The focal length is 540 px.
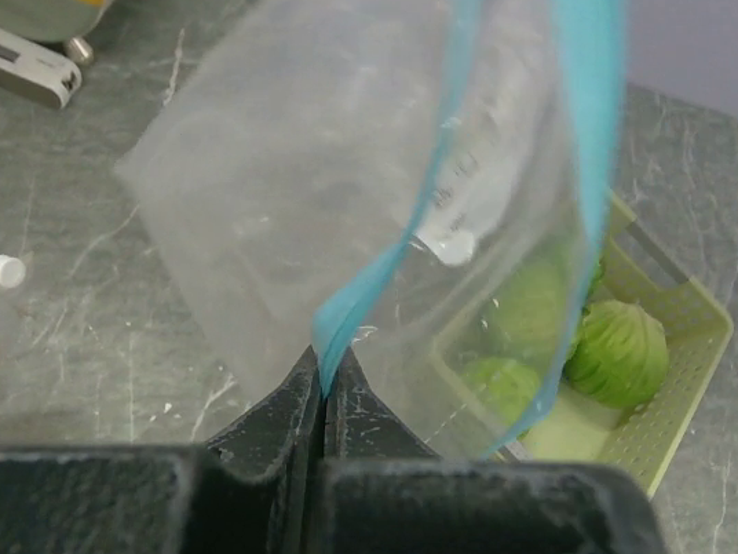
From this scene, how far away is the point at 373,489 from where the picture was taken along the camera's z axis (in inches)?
1.46

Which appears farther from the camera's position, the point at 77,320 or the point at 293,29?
the point at 293,29

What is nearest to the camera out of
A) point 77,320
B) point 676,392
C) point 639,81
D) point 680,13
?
point 77,320

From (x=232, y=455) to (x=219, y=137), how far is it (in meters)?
0.48

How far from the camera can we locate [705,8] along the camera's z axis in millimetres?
679

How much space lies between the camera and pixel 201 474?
0.125 feet

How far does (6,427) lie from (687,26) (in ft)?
2.81

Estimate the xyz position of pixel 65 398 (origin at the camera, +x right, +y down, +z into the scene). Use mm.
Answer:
(-217, 87, 375)

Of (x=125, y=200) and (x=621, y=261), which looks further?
(x=621, y=261)

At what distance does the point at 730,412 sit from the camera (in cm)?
60.7

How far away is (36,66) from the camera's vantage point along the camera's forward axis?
17.23 inches

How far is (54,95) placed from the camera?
441 mm

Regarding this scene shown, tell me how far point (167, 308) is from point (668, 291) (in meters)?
0.48

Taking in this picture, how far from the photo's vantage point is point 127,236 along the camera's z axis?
437 millimetres

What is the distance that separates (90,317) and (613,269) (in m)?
0.50

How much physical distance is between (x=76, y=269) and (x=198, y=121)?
18.2 cm

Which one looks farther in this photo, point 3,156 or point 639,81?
point 639,81

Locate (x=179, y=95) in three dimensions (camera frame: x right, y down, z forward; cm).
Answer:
(-17.9, -17.1, 50.8)

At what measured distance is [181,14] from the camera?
0.55 meters

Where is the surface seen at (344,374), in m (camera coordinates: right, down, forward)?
(-0.005, 0.022, 0.121)

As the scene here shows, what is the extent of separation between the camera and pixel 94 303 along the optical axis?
40.7 centimetres

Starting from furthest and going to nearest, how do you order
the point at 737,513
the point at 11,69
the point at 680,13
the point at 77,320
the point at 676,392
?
the point at 680,13 → the point at 737,513 → the point at 676,392 → the point at 11,69 → the point at 77,320

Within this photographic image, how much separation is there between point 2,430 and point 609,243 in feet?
1.80
